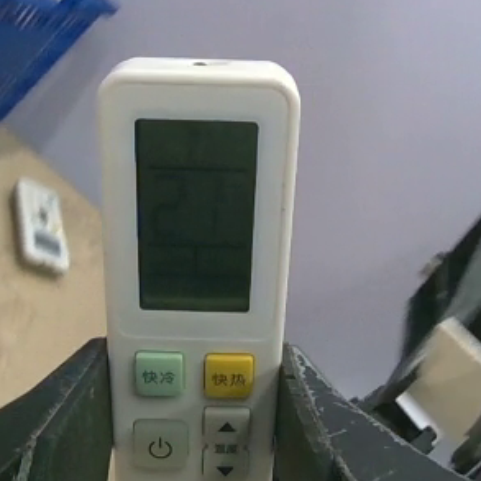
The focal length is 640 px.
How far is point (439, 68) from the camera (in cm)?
73.5
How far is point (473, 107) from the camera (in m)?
0.741
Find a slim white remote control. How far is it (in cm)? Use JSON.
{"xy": [196, 133], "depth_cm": 11.2}
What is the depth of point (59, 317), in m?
0.586
